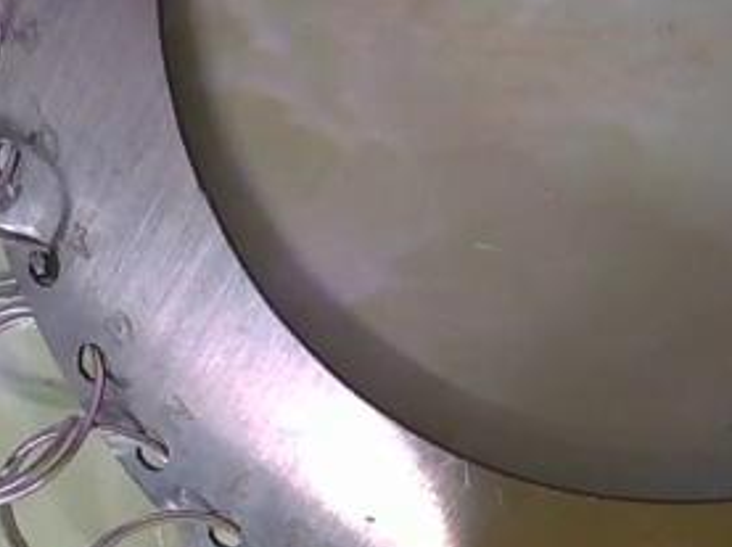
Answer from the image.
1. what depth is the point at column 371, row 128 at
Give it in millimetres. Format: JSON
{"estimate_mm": 97}
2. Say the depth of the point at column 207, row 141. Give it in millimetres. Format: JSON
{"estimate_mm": 104}
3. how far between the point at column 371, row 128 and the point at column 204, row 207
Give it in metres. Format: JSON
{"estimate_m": 0.019}
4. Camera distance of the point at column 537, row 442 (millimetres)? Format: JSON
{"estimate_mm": 94}
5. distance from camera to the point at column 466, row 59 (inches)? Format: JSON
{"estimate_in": 3.6}
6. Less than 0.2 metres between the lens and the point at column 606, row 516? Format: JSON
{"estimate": true}
